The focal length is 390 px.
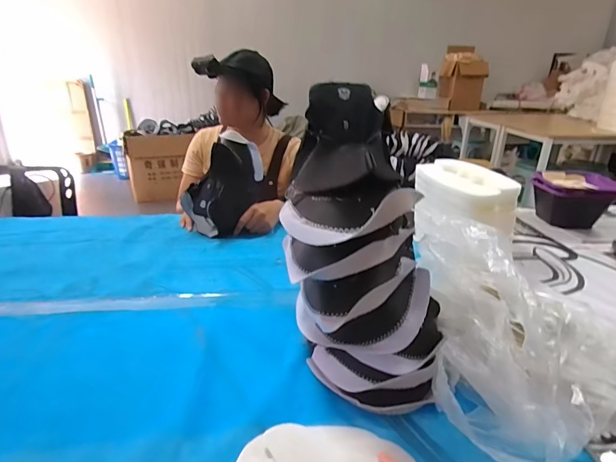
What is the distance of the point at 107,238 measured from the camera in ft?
3.439

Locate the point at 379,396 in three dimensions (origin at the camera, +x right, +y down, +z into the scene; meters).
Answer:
(0.093, 0.216, 0.508)

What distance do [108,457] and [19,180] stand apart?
1.989m

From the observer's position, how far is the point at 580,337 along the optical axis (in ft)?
1.885

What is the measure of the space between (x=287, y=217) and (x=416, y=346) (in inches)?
9.97

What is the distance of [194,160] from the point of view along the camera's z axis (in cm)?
135.4

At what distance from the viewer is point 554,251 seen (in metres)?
0.958

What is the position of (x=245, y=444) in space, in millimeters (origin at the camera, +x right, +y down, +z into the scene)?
(-74, 251, 457)

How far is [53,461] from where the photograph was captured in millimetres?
450

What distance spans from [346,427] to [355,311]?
141mm

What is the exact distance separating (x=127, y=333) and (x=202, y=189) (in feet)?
1.567

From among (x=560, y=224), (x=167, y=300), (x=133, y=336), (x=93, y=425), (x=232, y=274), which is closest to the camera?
(x=93, y=425)

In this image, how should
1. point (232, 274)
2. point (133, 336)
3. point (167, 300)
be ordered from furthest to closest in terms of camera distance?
point (232, 274)
point (167, 300)
point (133, 336)

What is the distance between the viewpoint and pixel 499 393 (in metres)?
0.431

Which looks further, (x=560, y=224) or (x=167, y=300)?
(x=560, y=224)

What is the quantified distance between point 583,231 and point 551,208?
114 mm

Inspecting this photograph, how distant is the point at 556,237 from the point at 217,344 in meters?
0.945

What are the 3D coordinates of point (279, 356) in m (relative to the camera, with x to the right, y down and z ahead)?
(-0.044, 0.191, 0.593)

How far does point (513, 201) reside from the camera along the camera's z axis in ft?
2.714

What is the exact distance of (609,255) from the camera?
0.944m

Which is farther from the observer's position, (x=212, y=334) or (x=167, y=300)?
(x=167, y=300)

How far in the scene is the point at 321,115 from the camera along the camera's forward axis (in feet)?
1.750

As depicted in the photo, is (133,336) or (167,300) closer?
(133,336)
